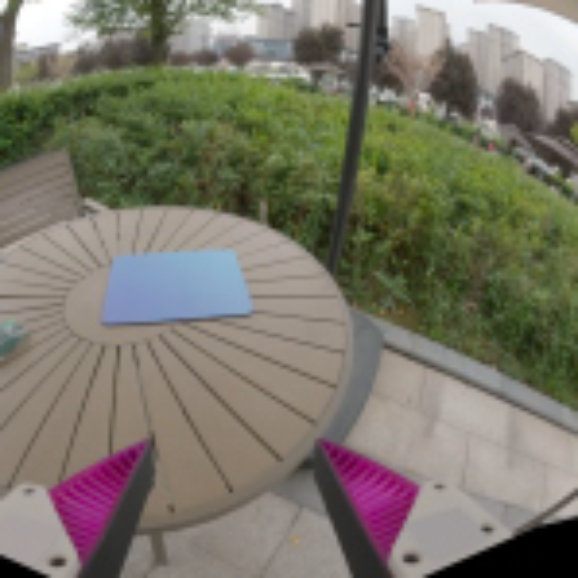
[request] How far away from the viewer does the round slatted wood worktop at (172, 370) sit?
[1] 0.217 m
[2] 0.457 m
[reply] 2
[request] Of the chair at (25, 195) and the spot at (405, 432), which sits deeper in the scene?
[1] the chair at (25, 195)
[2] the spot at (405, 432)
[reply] 2
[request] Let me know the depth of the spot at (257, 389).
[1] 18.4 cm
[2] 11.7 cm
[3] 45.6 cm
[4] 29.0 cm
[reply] 3
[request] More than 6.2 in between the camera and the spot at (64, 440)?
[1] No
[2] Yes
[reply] 2
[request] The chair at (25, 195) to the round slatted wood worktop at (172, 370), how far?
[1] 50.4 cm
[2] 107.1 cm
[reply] 2
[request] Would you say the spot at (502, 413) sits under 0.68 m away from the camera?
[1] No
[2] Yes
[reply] 1
